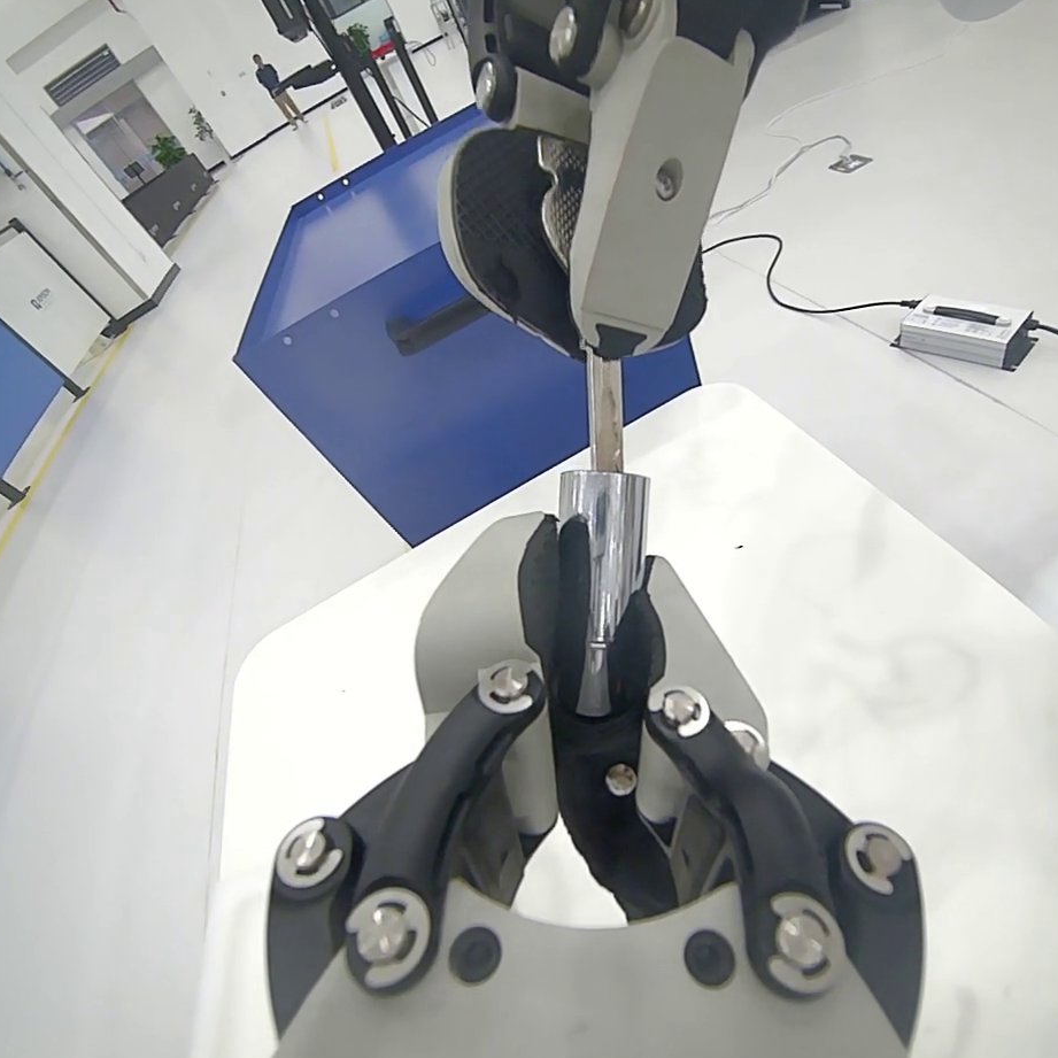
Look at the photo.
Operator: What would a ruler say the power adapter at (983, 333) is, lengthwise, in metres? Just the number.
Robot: 0.3
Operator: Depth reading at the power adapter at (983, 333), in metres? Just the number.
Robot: 1.2
